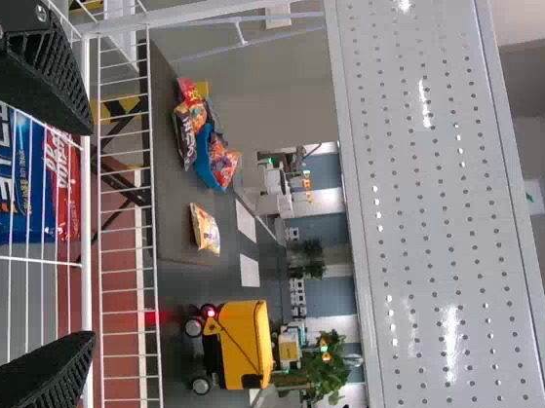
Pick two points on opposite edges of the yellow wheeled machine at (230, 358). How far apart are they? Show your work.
True size ≈ 74.9 cm
Endpoints: (224, 304), (234, 389)
Size in the image = √((234 - 224)² + (389 - 304)²) = 86 px
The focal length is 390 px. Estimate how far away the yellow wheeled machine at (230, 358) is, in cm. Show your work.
Depth = focal length × true size / size in the image = 390 × 74.9 / 86 = 339.7 cm
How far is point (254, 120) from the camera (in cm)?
207.3
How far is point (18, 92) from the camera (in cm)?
12.6
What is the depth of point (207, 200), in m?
1.804
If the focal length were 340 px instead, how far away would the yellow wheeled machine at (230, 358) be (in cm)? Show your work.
Depth = focal length × true size / size in the image = 340 × 74.9 / 86 = 296.1 cm
